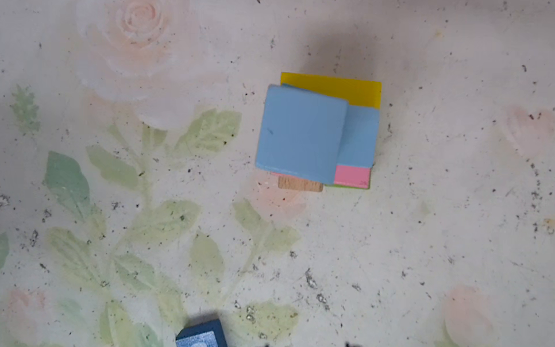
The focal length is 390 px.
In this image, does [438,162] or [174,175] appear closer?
[438,162]

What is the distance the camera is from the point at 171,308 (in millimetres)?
306

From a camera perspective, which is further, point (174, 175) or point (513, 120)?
point (174, 175)

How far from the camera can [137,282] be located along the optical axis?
0.308 m

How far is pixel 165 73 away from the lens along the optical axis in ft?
0.937

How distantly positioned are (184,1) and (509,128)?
0.797ft

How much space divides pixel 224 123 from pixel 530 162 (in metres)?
0.216

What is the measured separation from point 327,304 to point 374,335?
39 mm

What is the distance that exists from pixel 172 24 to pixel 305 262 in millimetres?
188

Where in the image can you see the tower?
(304, 134)

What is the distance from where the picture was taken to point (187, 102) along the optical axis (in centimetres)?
28.5

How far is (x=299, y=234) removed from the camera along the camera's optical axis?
284 mm

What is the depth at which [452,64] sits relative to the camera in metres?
0.252

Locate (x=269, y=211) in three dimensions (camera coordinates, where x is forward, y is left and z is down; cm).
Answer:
(28.5, 0.5, 2.5)

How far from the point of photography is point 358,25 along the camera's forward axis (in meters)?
0.259

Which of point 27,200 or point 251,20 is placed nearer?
point 251,20

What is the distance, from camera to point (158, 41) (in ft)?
0.930

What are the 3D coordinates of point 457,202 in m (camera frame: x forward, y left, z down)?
(0.263, -0.127, 0.019)
